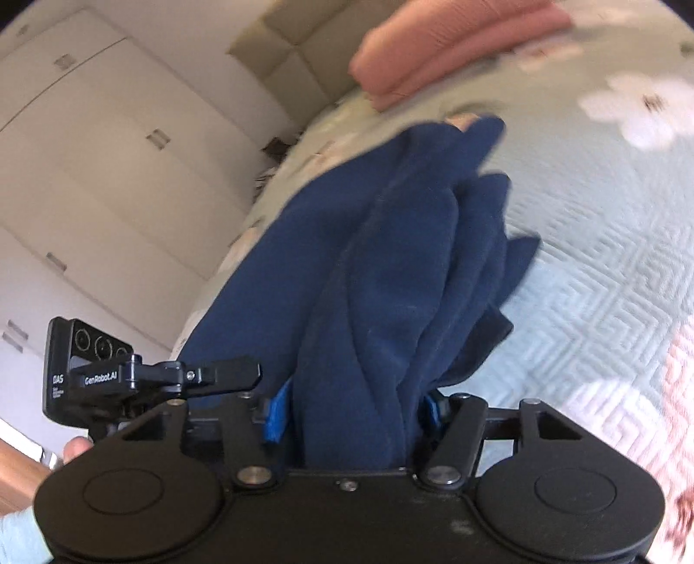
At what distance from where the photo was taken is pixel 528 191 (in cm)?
27.3

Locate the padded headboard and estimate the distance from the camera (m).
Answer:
(295, 57), 1.095 m

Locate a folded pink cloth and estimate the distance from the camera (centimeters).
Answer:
(433, 52), 57.3 centimeters

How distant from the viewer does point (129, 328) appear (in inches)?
48.01

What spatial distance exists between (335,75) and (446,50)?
73.2 centimetres

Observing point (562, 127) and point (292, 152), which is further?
point (292, 152)

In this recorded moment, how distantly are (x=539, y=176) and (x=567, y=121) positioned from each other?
11.5 cm

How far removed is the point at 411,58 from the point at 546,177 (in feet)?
1.89

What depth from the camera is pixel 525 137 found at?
0.32 metres

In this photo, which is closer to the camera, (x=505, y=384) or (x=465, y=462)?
(x=465, y=462)

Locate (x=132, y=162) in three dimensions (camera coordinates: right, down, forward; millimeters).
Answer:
(-1134, -730, 1256)

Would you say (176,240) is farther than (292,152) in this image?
Yes

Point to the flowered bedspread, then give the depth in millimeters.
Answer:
[585,239], 204 millimeters

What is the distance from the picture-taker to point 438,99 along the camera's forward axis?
570 mm

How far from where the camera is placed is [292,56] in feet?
3.60

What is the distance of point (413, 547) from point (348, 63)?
144.4cm

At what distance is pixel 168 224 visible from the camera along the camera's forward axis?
140.8 centimetres

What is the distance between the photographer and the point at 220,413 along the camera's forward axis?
8.2 cm

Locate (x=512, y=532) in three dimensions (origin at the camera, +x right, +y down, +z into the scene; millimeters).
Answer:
(27, 39, 39)

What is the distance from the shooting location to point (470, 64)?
0.57m
